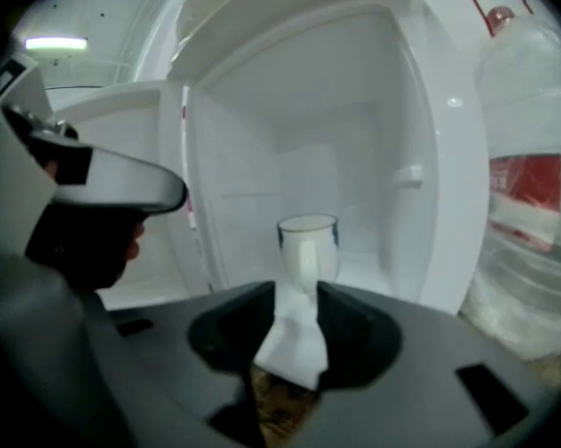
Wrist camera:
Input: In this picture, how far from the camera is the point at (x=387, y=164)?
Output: ~17.3 cm
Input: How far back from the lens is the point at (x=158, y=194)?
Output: ~7.0 cm
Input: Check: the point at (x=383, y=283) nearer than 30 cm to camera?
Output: yes
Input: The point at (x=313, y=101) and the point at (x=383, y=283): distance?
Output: ~31.6 cm
